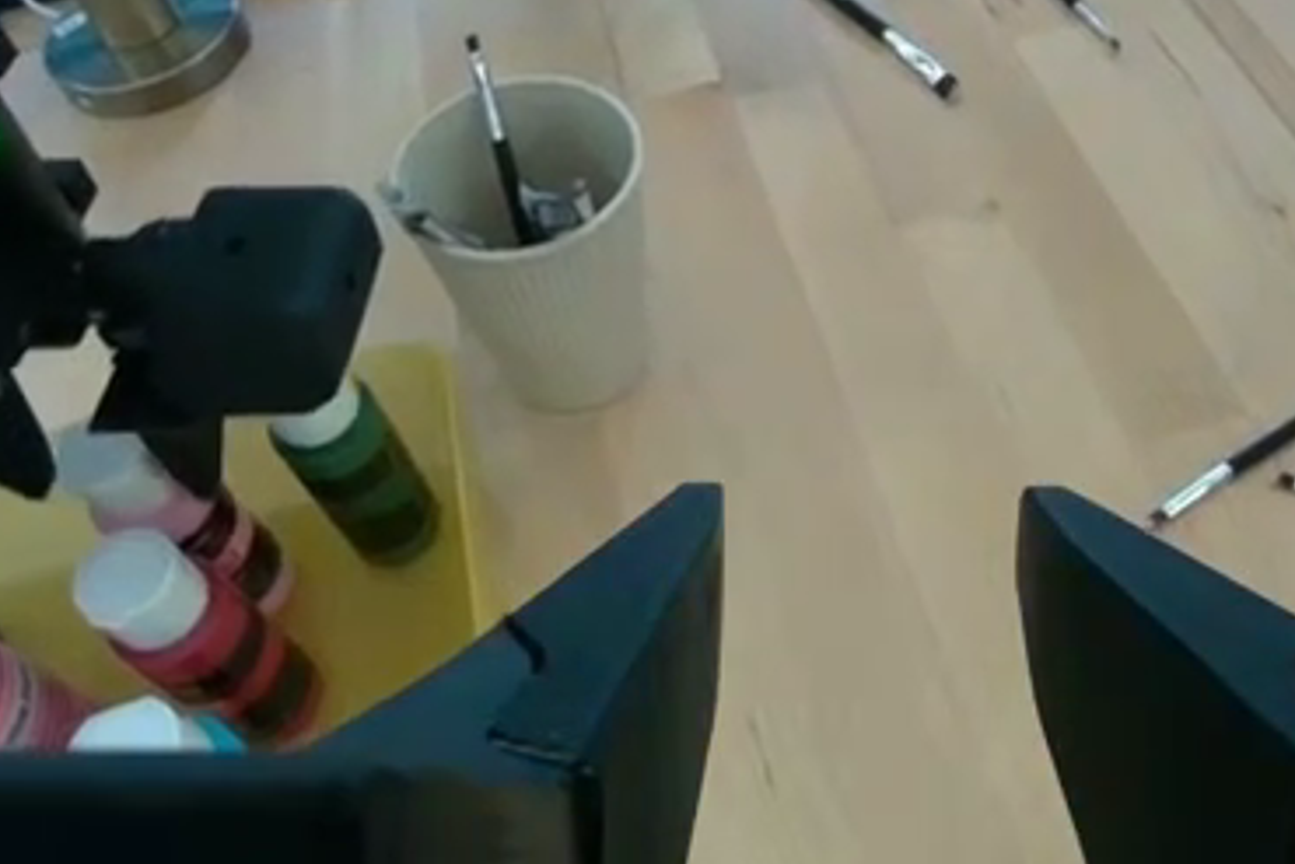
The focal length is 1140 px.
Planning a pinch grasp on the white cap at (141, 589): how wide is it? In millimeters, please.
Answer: About 33mm
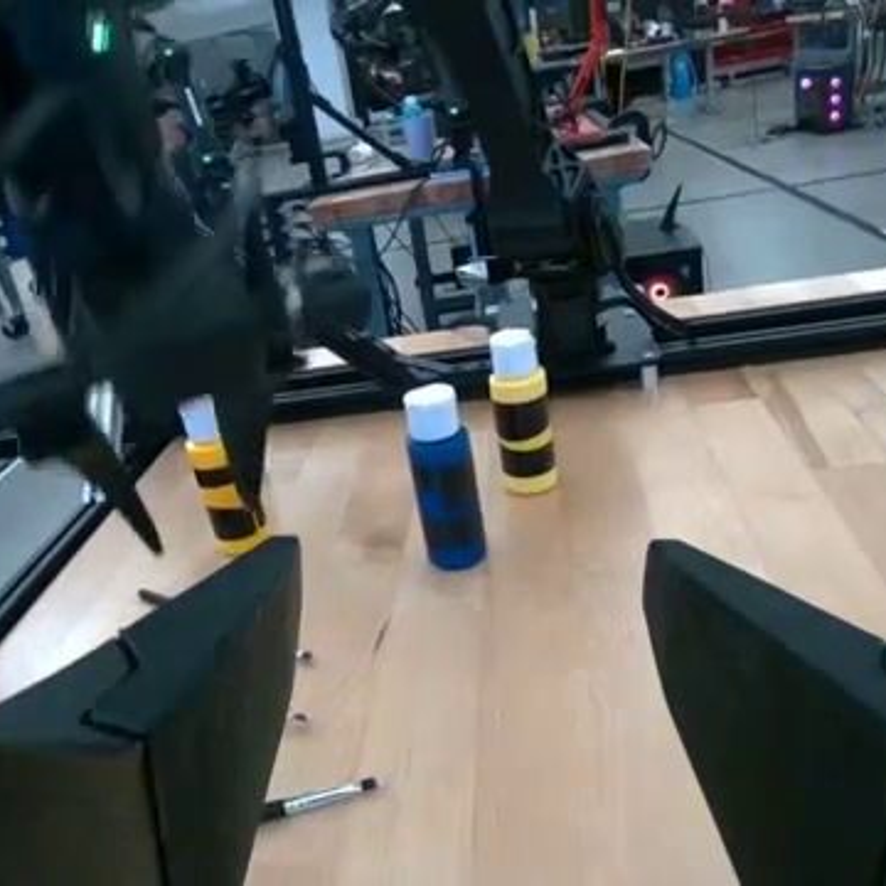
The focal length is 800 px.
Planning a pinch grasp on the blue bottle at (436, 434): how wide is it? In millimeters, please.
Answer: About 32mm
